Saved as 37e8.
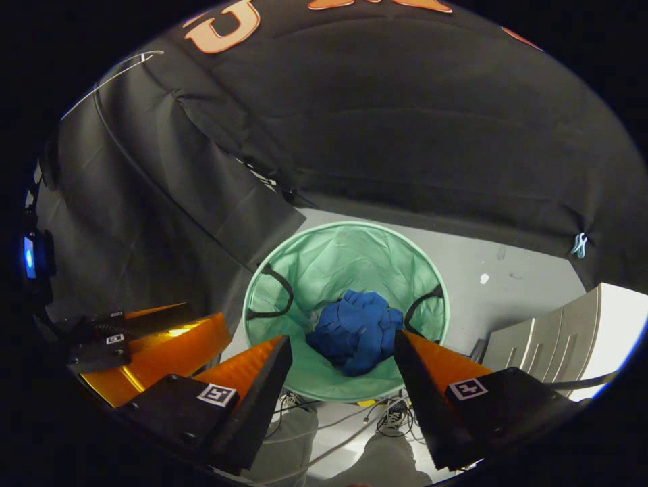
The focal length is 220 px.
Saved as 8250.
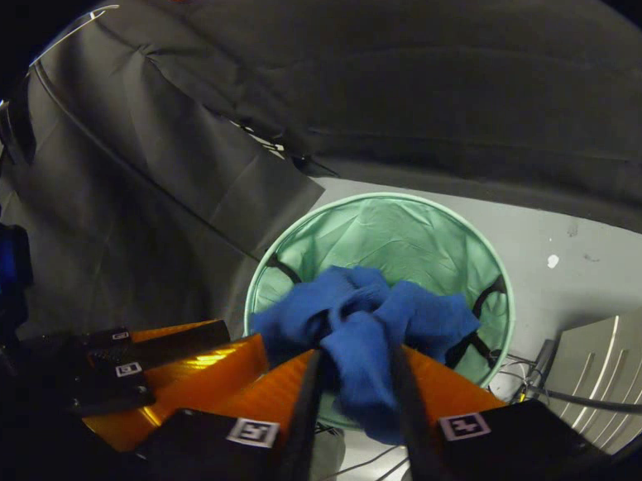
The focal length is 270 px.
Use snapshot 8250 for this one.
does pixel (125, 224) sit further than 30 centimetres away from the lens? yes
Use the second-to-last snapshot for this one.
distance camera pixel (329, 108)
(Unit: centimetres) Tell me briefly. 59.5 centimetres from the camera.
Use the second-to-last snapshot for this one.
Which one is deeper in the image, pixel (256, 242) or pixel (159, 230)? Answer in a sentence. That's pixel (256, 242).
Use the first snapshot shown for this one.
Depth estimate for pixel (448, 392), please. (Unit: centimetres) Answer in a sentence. The camera is 6.3 centimetres from pixel (448, 392).
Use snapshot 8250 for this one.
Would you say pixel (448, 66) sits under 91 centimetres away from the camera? yes
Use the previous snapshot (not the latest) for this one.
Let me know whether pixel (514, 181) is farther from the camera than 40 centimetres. yes
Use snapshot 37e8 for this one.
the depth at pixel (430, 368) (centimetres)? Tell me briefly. About 9.1 centimetres from the camera.
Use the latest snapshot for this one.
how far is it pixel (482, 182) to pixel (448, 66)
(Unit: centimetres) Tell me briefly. Around 50.3 centimetres.
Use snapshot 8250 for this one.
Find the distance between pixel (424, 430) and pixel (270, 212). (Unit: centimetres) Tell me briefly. Around 110.5 centimetres.
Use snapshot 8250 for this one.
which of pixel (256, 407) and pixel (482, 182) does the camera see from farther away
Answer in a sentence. Pixel (482, 182) lies farther out.
